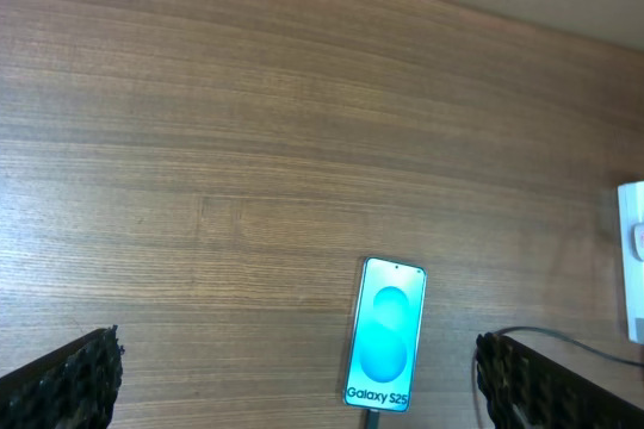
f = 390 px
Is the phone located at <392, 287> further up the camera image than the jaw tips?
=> Yes.
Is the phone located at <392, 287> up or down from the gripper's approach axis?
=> It's down in the gripper's frame.
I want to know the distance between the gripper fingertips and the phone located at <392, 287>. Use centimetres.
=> Estimated at 32 cm.
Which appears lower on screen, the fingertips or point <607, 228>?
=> In the camera image, the fingertips appear lower than point <607, 228>.
